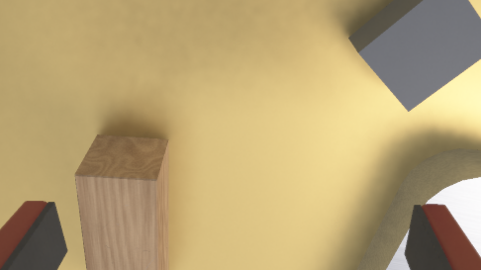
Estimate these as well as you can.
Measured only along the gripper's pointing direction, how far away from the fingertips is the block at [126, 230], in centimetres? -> 4
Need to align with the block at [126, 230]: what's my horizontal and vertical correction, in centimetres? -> left by 5, then down by 3
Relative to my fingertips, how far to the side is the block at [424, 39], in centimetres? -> right by 7
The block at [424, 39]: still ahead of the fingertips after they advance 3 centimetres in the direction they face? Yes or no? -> Yes.
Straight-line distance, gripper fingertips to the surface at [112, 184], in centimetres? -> 6
